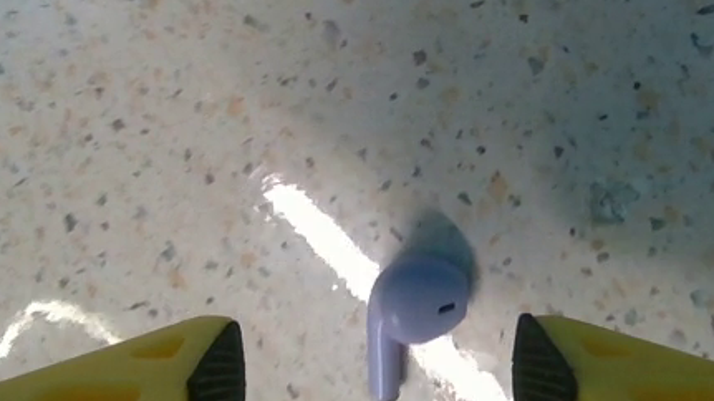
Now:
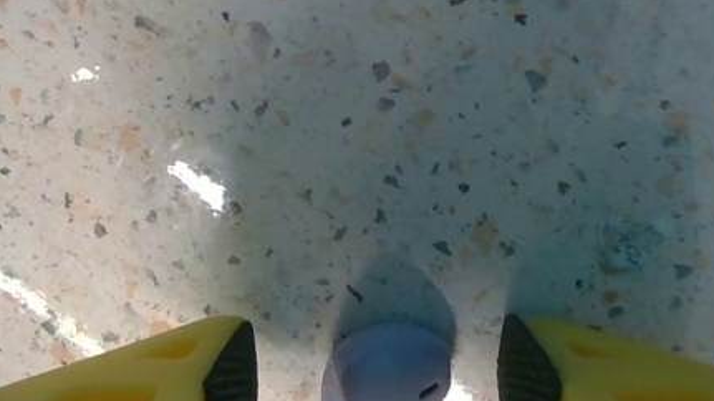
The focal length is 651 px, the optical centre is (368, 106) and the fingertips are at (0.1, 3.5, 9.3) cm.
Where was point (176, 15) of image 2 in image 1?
[273, 15]
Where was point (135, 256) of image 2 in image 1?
[233, 199]
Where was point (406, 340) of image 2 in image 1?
[434, 272]
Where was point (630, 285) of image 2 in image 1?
[614, 235]
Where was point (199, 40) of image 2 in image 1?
[288, 34]
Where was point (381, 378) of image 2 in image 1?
[414, 303]
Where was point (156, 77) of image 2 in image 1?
[256, 61]
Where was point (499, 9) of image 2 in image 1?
[507, 10]
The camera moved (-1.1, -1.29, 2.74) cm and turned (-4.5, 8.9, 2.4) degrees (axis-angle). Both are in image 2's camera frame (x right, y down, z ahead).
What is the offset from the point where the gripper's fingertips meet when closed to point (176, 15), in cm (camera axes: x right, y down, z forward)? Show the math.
Match in image 1: (273, 15)
Lens distortion: small
Corrected for the turn = (273, 15) rotated by (4.5, -8.9, -2.4) degrees = (159, -36)
Shift in y = -36 - 15 = -51 px
Pixels from centre = -36 - 106 = -142 px
Depth = (focal length · move down - pixels from centre · move ahead) / shift = (651 · (-1.29) - (-142) · 2.74) / (-51) = (-839.79 - (-389.08)) / (-51) = -450.71 / (-51) = 8.8 cm
Right of the camera = (x - centre x) · depth / focal length = (176 - 368) · 8.8 / 651 = -2.6 cm
Down from the camera = (y - centre y) · depth / focal length = (15 - 106) · 8.8 / 651 = -1.2 cm
Offset = (right, down, depth) - fingertips = (-2.6, -1.2, 8.8) - (0.1, 3.5, 9.3) = (-2.7, -4.7, -0.5) cm
Between the fingers? no
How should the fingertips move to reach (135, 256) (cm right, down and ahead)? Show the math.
Match in image 1: (233, 199)
Lens distortion: small
Corrected for the turn = (233, 199) rotated by (4.5, -8.9, -2.4) degrees = (128, 158)
Shift in y = 158 - 256 = -98 px
Pixels from centre = 158 - 106 = 52 px
Depth = (focal length · move down - pixels from centre · move ahead) / shift = (651 · (-1.29) - 52 · 2.74) / (-98) = (-839.79 - 142.48) / (-98) = -982.27 / (-98) = 10.0 cm
Right of the camera = (x - centre x) · depth / focal length = (135 - 368) · 10.0 / 651 = -3.6 cm
Down from the camera = (y - centre y) · depth / focal length = (256 - 106) · 10.0 / 651 = 2.3 cm
Offset = (right, down, depth) - fingertips = (-3.6, 2.3, 10.0) - (0.1, 3.5, 9.3) = (-3.7, -1.2, 0.7) cm
Between the fingers? maybe
